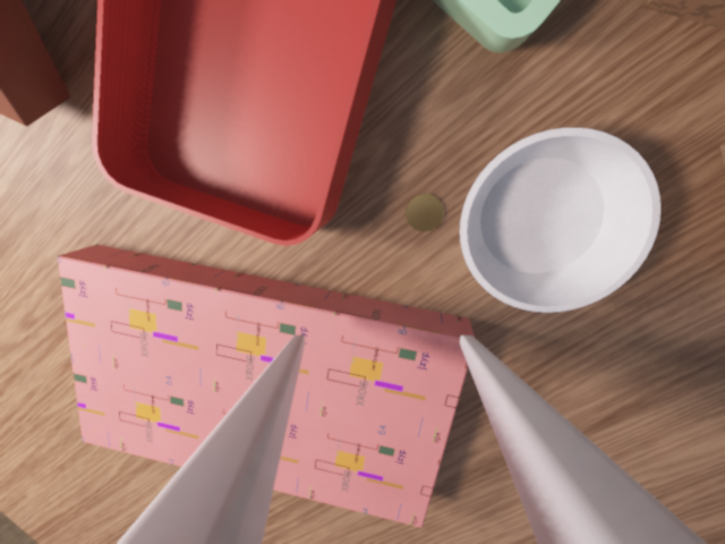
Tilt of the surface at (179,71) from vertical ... 90 deg
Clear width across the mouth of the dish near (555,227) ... 7.1 cm
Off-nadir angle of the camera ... 20 deg
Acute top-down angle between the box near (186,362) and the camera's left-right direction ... 9 deg
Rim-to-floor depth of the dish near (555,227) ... 2.1 cm
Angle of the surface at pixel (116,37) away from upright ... 0 deg
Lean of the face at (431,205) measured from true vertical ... 90 deg
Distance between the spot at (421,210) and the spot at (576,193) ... 6.9 cm
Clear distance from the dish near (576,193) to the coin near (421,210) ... 1.5 cm
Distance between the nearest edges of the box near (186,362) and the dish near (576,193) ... 2.4 cm
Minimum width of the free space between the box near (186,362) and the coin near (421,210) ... 4.2 cm
